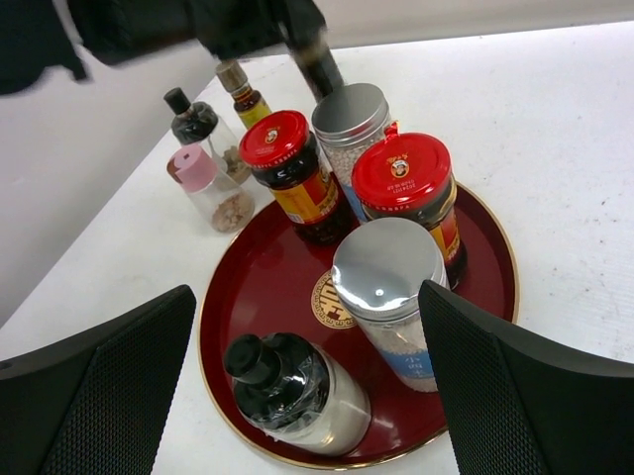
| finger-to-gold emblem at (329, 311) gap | 229 millimeters |
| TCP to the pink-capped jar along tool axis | 257 millimeters |
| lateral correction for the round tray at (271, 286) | 44 millimeters to the left |
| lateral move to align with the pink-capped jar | 111 millimeters to the left |
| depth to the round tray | 419 millimeters |
